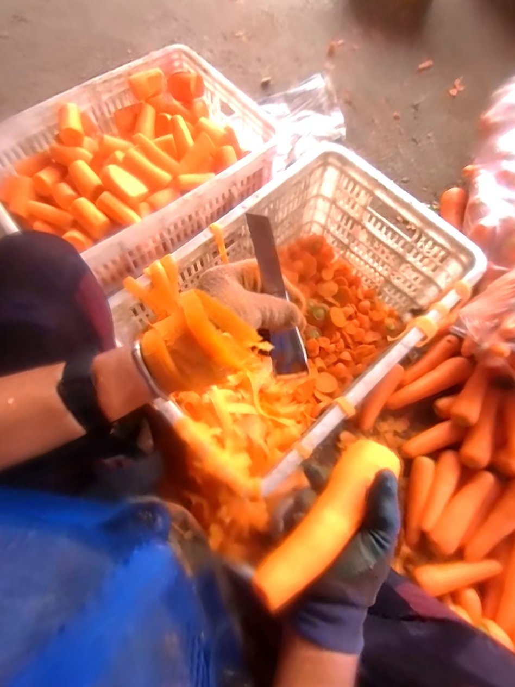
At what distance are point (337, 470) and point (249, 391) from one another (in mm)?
291

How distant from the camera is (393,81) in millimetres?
1121

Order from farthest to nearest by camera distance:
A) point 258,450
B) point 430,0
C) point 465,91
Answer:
point 430,0 > point 465,91 > point 258,450

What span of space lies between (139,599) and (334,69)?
142.3 centimetres

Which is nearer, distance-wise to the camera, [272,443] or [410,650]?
[410,650]

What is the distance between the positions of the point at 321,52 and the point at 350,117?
1.006 ft

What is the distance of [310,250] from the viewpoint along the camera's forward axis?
32.74 inches

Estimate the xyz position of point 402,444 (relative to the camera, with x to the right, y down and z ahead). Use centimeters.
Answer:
(29.8, 20.8, 74.3)

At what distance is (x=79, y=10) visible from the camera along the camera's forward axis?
1.21 m

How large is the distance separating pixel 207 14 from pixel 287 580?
1583 mm

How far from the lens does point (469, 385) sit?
0.74 m

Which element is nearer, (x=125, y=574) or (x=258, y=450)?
(x=125, y=574)

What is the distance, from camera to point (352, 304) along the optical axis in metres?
0.80

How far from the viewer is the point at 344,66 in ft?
3.79

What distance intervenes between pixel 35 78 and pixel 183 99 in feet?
2.23

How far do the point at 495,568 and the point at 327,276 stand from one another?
2.127 ft

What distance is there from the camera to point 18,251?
410 millimetres

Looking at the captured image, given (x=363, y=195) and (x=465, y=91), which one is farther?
(x=465, y=91)

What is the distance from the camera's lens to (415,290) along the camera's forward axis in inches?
28.62

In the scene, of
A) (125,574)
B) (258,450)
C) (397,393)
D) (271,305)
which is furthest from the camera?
(397,393)

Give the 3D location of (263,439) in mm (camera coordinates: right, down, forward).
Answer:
(10, 160, 600)

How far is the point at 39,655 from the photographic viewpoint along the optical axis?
179mm

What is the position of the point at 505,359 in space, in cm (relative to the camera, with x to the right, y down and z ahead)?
(47.4, 3.1, 69.1)
